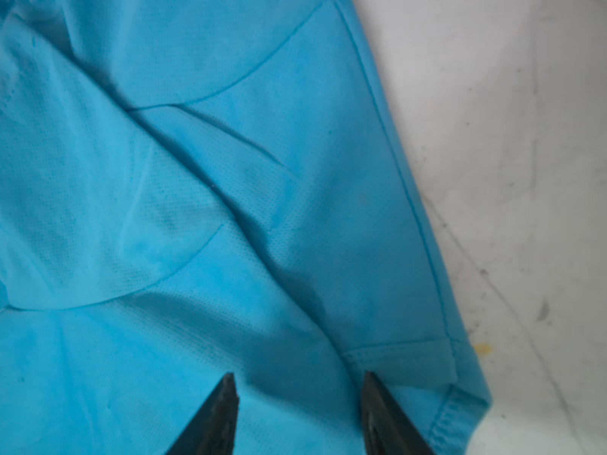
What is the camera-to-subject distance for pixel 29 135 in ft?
0.422

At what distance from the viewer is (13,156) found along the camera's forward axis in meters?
0.129

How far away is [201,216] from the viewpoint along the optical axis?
0.361 ft

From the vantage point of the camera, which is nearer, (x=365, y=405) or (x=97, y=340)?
(x=365, y=405)

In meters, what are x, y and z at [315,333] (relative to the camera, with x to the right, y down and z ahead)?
(0.005, 0.040, 0.102)

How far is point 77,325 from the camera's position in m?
0.136

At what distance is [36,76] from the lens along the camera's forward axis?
0.412 ft

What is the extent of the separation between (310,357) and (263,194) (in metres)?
0.066

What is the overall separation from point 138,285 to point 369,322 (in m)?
0.109

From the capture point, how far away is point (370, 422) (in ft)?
0.257

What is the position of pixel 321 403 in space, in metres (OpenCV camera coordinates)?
(0.007, 0.065, 0.098)

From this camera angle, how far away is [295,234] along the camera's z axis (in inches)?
4.03

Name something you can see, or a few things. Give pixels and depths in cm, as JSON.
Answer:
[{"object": "cloth", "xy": [178, 236], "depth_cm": 11.2}]

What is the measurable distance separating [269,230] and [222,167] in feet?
0.111

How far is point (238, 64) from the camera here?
0.107m

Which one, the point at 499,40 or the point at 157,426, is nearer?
the point at 499,40

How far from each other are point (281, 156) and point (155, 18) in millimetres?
78
